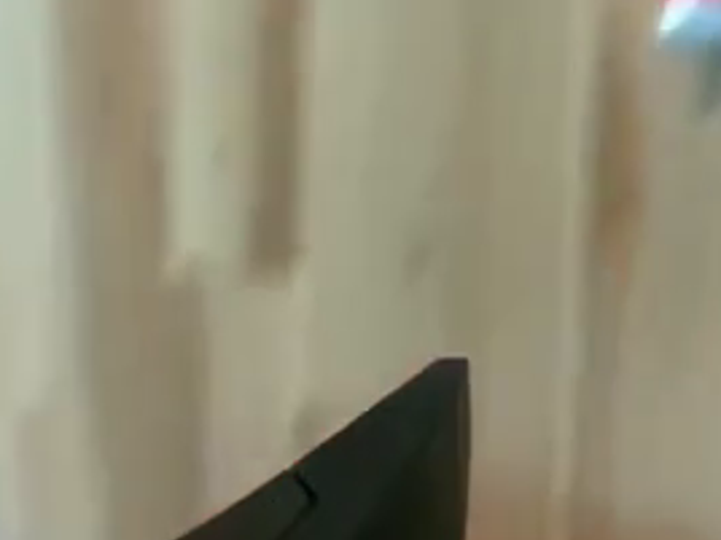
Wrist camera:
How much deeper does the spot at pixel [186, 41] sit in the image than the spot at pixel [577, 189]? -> Approx. 4.1 centimeters
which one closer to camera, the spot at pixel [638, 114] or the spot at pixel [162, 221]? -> The spot at pixel [638, 114]
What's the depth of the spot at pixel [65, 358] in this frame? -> Approx. 31.3 centimeters
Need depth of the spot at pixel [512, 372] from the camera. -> Approx. 25.6 centimeters
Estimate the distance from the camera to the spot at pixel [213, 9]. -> Approx. 28.0 centimeters
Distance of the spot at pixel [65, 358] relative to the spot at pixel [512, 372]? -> Approx. 15.1 centimeters
